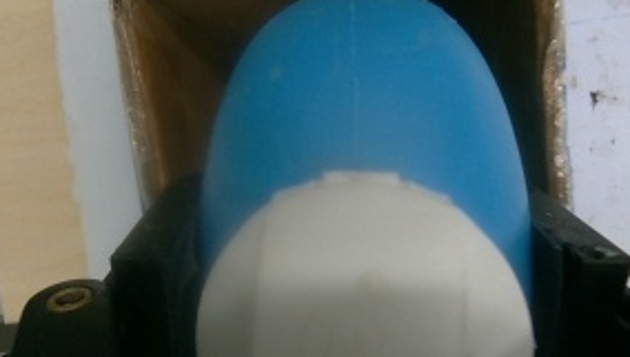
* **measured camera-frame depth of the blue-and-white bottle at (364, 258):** 6 centimetres
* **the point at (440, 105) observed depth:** 8 centimetres
